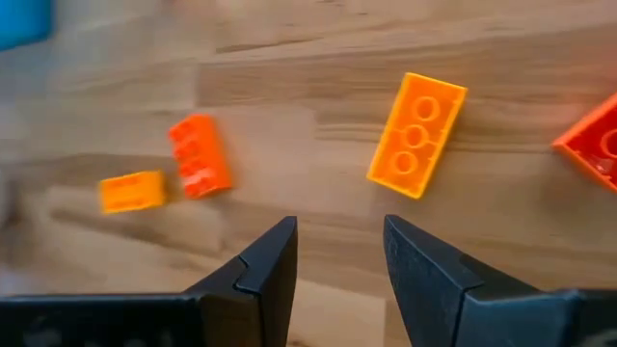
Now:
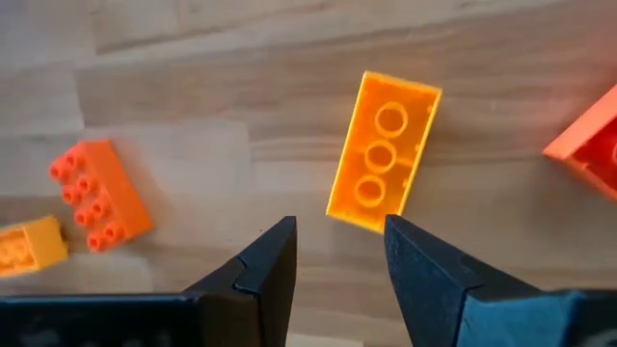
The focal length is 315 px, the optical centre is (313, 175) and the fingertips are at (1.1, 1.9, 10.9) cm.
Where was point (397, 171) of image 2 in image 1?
[427, 148]
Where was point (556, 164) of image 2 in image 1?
[561, 156]
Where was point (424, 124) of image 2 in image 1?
[450, 113]
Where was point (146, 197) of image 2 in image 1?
[230, 163]
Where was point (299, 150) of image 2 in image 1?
[353, 133]
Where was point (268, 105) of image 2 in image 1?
[334, 98]
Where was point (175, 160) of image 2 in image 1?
[257, 135]
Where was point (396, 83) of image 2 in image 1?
[430, 81]
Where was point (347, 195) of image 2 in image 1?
[386, 164]
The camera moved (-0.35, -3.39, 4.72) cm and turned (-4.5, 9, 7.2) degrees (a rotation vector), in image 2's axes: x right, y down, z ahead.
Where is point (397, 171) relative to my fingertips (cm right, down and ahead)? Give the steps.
In image 1: (427, 148)
Lens distortion: small
Corrected for the turn = (427, 148) rotated by (4.5, -9, -7.2) degrees = (369, 114)
Shift in y = 114 - 171 = -57 px
Pixels from centre = 114 - 175 = -61 px
Depth = (focal length · move down - pixels from centre · move ahead) / shift = (315 · (-3.39) - (-61) · 4.72) / (-57) = (-1067.85 - (-287.92)) / (-57) = -779.93 / (-57) = 13.7 cm
Right of the camera = (x - centre x) · depth / focal length = (397 - 313) · 13.7 / 315 = 3.7 cm
Down from the camera = (y - centre y) · depth / focal length = (171 - 175) · 13.7 / 315 = -0.2 cm
Offset = (right, down, depth) - fingertips = (3.7, -0.2, 13.7) - (1.1, 1.9, 10.9) = (2.6, -2.1, 2.8) cm
Between the fingers? no
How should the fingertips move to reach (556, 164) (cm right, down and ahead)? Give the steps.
In image 1: (561, 156)
Lens distortion: small
Corrected for the turn = (561, 156) rotated by (4.5, -9, -7.2) degrees = (486, 109)
Shift in x = 486 - 556 = -70 px
Pixels from centre = 486 - 313 = 173 px
Depth = (focal length · move right - pixels from centre · move ahead) / shift = (315 · (-0.35) - 173 · 4.72) / (-70) = (-110.25 - 816.56) / (-70) = -926.81 / (-70) = 13.2 cm
Right of the camera = (x - centre x) · depth / focal length = (556 - 313) · 13.2 / 315 = 10.2 cm
Down from the camera = (y - centre y) · depth / focal length = (164 - 175) · 13.2 / 315 = -0.5 cm
Offset = (right, down, depth) - fingertips = (10.2, -0.5, 13.2) - (1.1, 1.9, 10.9) = (9.1, -2.4, 2.3) cm
Between the fingers? no
